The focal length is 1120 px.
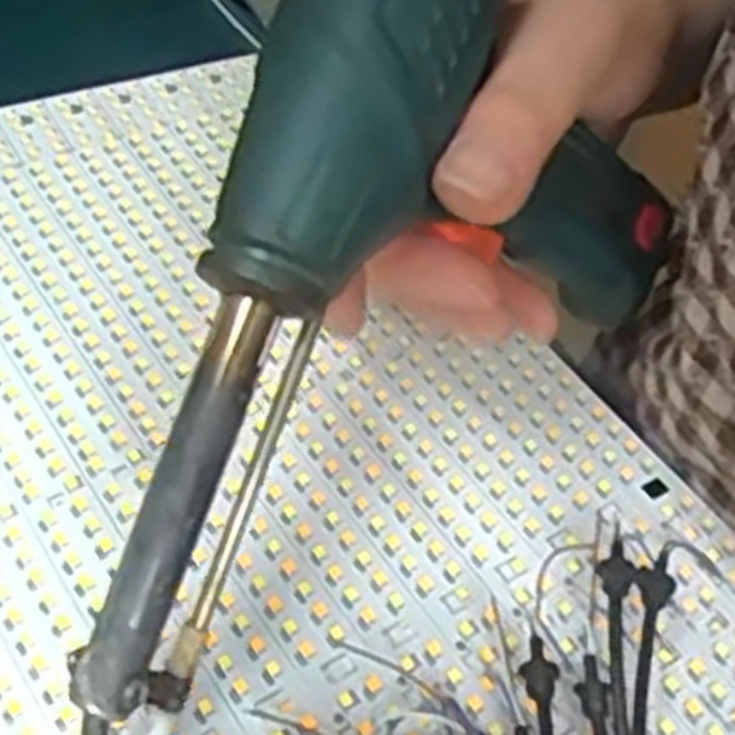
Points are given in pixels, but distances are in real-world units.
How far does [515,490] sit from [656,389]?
0.048 m

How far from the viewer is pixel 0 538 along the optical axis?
26.2cm

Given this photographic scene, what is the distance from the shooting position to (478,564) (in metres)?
0.288

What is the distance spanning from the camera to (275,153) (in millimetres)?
218

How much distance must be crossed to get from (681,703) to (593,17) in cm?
15.8

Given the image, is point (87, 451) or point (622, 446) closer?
point (87, 451)

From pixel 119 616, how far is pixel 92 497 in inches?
2.85

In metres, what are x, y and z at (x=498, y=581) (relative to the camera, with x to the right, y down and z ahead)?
(0.032, 0.053, 0.287)

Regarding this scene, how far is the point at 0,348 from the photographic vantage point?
299mm

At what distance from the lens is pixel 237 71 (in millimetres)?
399

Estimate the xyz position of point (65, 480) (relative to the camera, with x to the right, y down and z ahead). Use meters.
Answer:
(-0.076, 0.029, 0.277)

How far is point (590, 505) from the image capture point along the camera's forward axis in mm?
308

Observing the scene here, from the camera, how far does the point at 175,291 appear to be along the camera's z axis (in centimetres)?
32.6

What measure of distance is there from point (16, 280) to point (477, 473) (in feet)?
0.465

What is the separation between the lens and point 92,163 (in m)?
0.355

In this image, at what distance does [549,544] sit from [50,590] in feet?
0.418

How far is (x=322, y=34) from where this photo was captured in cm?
22.1

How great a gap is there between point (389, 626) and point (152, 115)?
0.652ft

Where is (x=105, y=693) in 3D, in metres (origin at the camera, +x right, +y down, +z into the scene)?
(-0.049, 0.061, 0.207)
